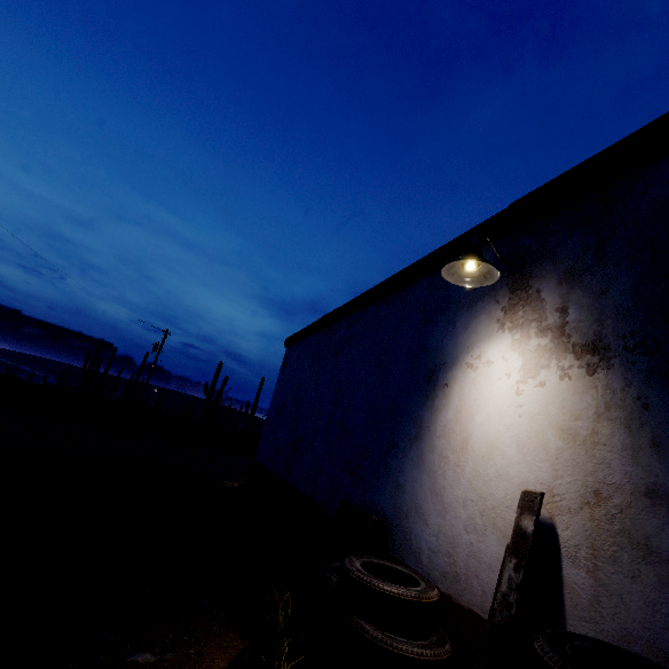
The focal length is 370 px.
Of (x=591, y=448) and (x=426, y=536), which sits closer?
(x=591, y=448)

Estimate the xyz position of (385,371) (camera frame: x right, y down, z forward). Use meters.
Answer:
(0.69, 0.50, 4.90)

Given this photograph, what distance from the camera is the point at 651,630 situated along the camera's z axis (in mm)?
1759

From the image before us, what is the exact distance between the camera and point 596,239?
2702 mm

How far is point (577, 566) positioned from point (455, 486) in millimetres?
1088

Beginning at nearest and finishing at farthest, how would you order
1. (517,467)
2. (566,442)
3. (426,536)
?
(566,442) < (517,467) < (426,536)

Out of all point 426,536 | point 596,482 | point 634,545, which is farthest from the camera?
point 426,536

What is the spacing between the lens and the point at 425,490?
11.3 ft

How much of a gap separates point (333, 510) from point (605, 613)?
3432 mm

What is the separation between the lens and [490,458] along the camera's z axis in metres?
2.91

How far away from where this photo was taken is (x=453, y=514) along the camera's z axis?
307 cm

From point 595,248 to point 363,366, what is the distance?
11.2ft

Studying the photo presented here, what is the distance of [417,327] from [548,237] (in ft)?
5.81

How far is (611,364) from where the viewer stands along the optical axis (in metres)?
2.32

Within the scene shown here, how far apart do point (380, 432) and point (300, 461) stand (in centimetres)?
268

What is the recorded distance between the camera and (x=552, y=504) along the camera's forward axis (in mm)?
2361

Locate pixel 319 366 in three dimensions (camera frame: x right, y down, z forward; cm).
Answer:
(-30, 64, 746)

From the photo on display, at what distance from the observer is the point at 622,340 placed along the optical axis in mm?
2304

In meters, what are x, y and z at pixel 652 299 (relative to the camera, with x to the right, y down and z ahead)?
(1.92, -0.21, 2.23)

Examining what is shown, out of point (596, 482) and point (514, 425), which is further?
point (514, 425)

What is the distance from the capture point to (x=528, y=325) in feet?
9.84

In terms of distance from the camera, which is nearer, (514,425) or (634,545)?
(634,545)

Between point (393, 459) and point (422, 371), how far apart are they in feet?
3.38
